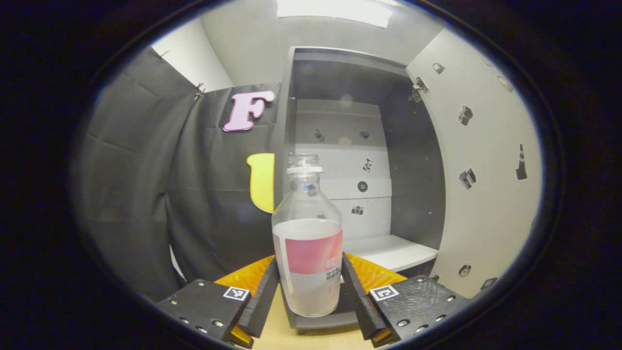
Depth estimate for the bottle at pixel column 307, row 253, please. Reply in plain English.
The range from the camera to the bottle at pixel column 307, row 253 is 97 millimetres.
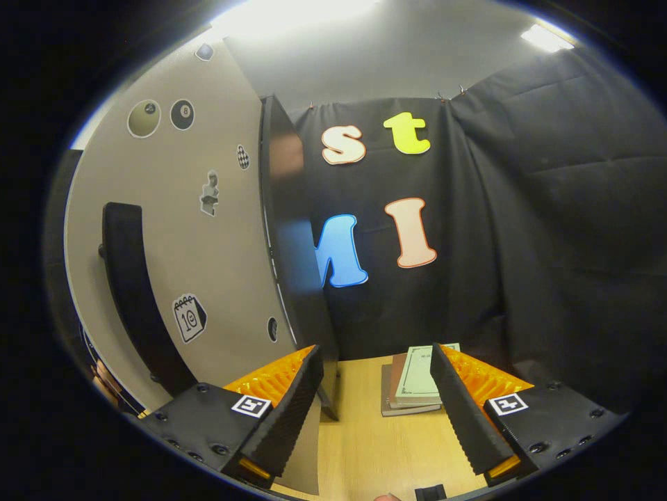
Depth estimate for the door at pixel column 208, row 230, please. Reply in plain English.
The range from the camera to the door at pixel column 208, row 230 is 222 millimetres.
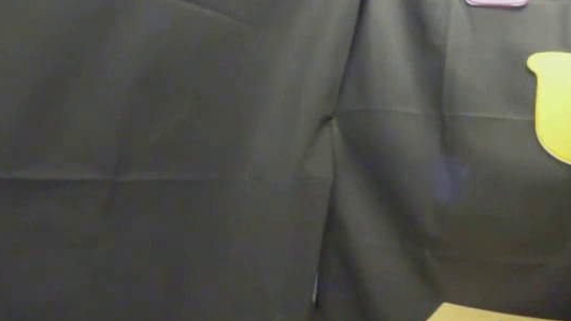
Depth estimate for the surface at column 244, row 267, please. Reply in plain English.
The range from the camera to the surface at column 244, row 267 is 792 millimetres.
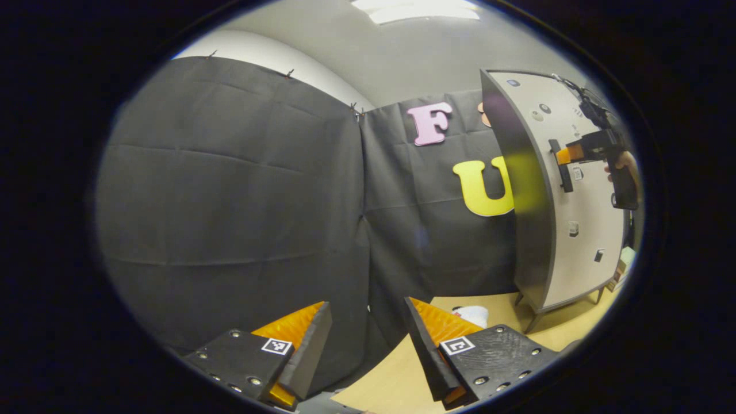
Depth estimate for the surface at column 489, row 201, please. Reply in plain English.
The range from the camera to the surface at column 489, row 201 is 750 millimetres.
